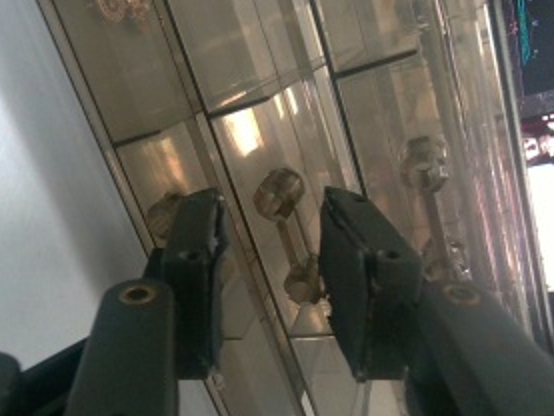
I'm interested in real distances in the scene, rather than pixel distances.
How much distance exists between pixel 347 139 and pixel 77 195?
0.074 metres

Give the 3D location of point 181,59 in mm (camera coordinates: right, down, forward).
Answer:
(-25, -38, 109)

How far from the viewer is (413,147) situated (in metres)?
0.101

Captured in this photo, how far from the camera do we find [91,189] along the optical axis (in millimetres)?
122

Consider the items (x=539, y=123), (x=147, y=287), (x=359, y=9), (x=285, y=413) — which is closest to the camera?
(x=147, y=287)

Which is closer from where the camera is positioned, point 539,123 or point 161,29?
point 161,29

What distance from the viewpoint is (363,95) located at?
0.331ft

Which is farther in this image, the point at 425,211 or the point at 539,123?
the point at 539,123

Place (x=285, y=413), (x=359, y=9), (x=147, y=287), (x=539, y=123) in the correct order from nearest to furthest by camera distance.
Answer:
(x=147, y=287)
(x=359, y=9)
(x=285, y=413)
(x=539, y=123)

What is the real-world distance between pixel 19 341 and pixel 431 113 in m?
0.107

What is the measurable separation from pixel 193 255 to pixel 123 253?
0.211 ft

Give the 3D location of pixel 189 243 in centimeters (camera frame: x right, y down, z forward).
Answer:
(-1.6, 0.6, 7.8)

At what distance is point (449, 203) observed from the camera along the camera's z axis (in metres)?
0.103

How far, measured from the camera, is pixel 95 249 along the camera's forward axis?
0.120 meters

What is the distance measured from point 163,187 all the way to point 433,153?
73 mm

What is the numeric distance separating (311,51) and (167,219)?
5.3cm

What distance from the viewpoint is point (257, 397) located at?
0.147m

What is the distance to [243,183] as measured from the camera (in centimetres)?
11.5

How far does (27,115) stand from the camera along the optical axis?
0.106 metres

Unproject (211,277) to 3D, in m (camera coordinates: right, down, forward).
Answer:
(-0.012, 0.012, 0.075)

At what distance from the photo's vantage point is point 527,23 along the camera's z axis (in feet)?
4.391

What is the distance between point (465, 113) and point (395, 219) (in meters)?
0.028
